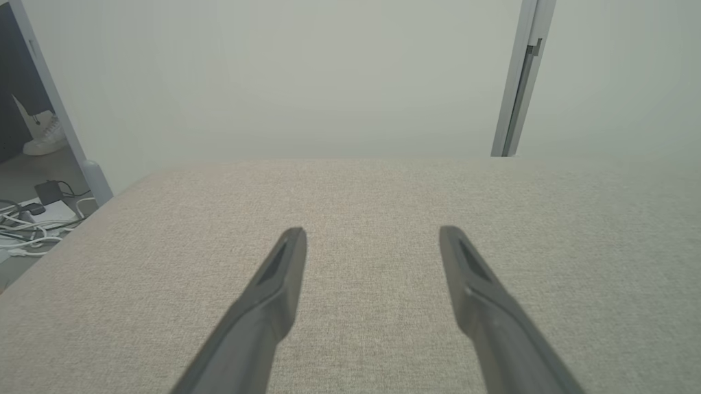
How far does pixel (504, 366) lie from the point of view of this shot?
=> Estimated at 6.0 cm.
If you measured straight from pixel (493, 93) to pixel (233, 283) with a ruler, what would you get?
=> I get 68.5 cm.
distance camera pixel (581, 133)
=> Around 76.2 cm.
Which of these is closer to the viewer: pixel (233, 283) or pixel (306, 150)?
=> Pixel (233, 283), I think.
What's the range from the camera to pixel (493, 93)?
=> It's about 73.0 cm away.
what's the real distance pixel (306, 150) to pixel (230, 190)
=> roughly 39.3 cm
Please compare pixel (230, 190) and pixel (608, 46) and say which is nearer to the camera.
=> Pixel (230, 190) is nearer the lens.
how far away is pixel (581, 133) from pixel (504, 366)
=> approx 90.0 cm
